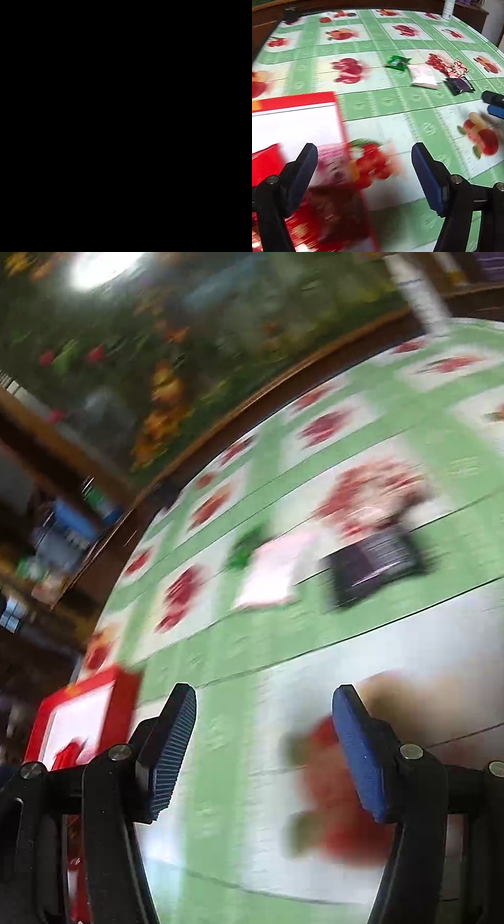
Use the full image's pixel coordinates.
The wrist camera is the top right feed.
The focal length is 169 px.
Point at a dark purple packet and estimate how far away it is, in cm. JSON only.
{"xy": [460, 85], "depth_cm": 29.4}
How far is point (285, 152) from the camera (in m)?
0.20
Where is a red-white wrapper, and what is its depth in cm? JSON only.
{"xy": [457, 67], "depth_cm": 32.8}
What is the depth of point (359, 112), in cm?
26.2
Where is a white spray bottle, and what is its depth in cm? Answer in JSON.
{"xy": [449, 3], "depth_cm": 58.7}
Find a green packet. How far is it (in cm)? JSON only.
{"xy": [397, 63], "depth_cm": 33.2}
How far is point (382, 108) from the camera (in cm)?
26.9
